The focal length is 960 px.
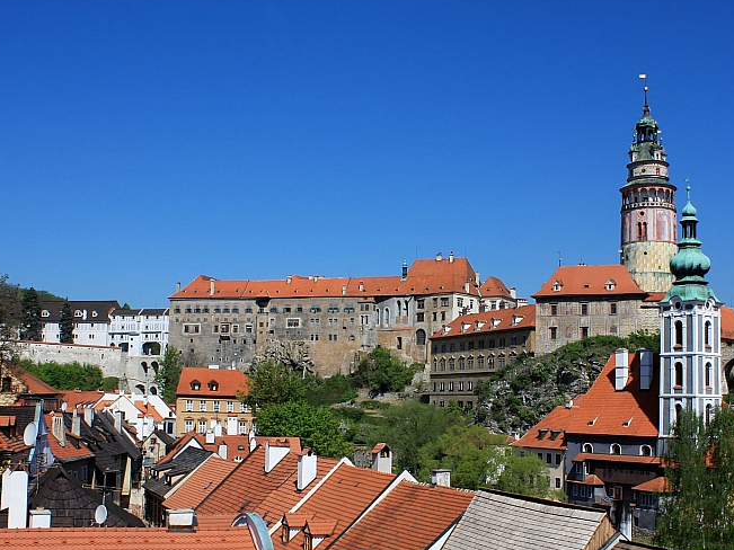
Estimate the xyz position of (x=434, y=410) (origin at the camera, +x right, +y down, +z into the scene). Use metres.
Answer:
(5.16, 10.37, 72.61)

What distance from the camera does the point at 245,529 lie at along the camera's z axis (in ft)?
52.0

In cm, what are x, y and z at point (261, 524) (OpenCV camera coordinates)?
(-170, 402, 1538)

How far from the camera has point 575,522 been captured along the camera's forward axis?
57.9 feet

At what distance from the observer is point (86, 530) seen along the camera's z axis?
15.1 m

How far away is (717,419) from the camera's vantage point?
39.7 m

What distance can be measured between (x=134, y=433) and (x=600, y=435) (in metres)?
27.4

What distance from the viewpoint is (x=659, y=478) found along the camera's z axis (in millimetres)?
50967

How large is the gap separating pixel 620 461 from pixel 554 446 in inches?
243

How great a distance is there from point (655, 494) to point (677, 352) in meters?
11.3

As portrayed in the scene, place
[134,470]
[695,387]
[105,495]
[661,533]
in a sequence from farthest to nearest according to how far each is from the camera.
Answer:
[695,387] → [134,470] → [661,533] → [105,495]

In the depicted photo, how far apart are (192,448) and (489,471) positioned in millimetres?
14711

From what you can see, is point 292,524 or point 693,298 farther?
point 693,298

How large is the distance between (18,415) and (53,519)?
14.6 m

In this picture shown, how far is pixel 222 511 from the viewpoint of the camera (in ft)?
95.6

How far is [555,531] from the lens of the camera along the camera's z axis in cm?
1787

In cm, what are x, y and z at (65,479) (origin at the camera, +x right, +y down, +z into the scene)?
(-753, 513, 2415)

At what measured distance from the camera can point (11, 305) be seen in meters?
41.9

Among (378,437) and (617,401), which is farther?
(378,437)

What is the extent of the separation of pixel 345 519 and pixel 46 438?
12655 mm

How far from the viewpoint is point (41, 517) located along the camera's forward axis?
58.8ft

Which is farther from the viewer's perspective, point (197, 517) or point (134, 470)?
point (134, 470)

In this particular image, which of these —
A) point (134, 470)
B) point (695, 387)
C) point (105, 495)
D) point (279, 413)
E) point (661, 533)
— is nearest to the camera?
point (105, 495)
